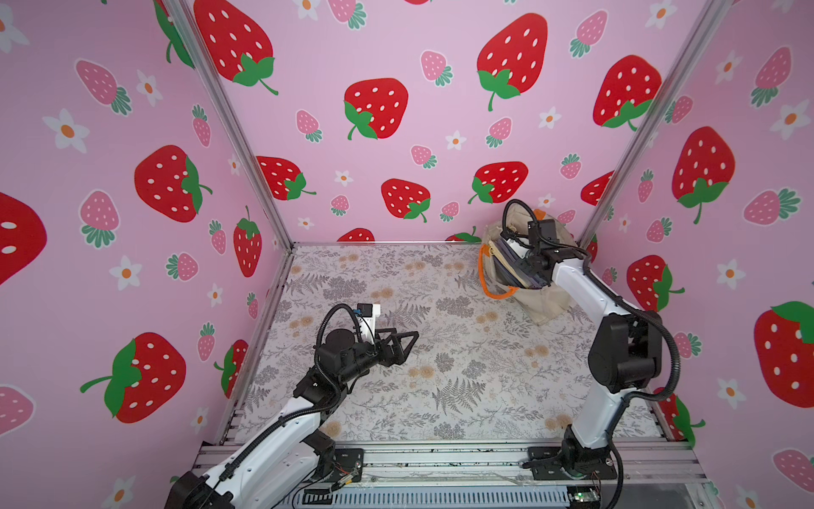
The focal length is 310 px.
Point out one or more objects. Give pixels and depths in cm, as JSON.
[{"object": "aluminium front rail", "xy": [646, 476], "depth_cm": 74.5}]
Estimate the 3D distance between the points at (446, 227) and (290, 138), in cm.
61.8
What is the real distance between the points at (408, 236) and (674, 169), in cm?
84.9
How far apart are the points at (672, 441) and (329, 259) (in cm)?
120.2
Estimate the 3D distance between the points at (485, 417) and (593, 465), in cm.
25.6
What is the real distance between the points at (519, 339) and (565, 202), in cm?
54.2
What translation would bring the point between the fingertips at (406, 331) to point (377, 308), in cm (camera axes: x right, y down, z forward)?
-6.5, -6.5, -5.9
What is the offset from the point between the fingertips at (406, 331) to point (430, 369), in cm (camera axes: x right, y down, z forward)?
6.6, 13.9, 14.3
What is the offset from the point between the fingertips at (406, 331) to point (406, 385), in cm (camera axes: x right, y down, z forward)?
-0.5, 17.6, 11.4
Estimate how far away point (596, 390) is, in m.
0.576
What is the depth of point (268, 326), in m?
1.024
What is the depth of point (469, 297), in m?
1.079
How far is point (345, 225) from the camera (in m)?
1.198
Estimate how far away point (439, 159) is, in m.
1.008
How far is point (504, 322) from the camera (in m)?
1.014
